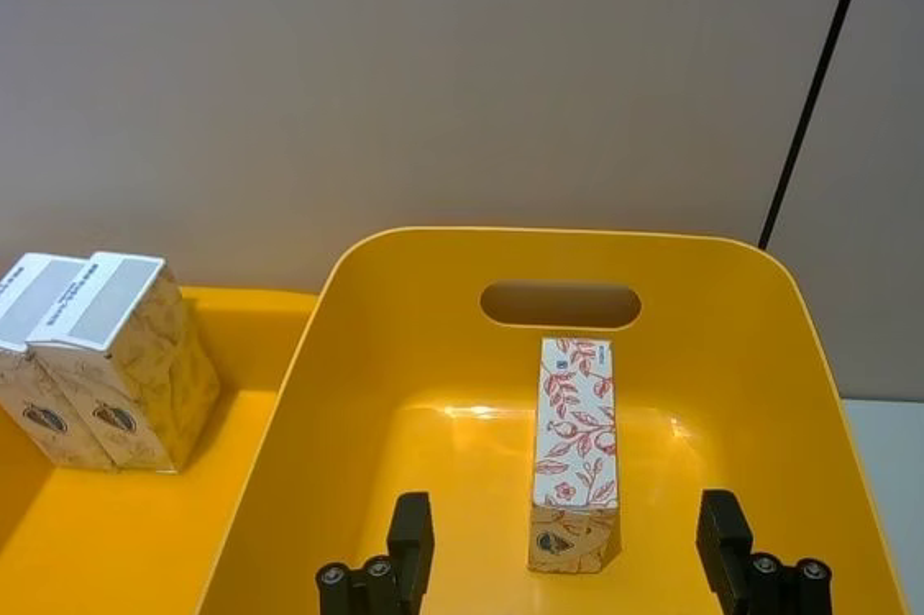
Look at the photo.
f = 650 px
narrower than 3.1 inches, the lone carton at pixel (576, 448)?
Yes.

Estimate the actual length of the lone carton at pixel (576, 448). Tell me briefly.
5 inches, roughly.

Check which of the lone carton at pixel (576, 448) and the deep yellow bin at pixel (721, 351) is farther from the camera. Tell me briefly.
That would be the deep yellow bin.

The deep yellow bin at pixel (721, 351) from the lone carton at pixel (576, 448), distance? Tell me briefly.
That's roughly 4 inches.

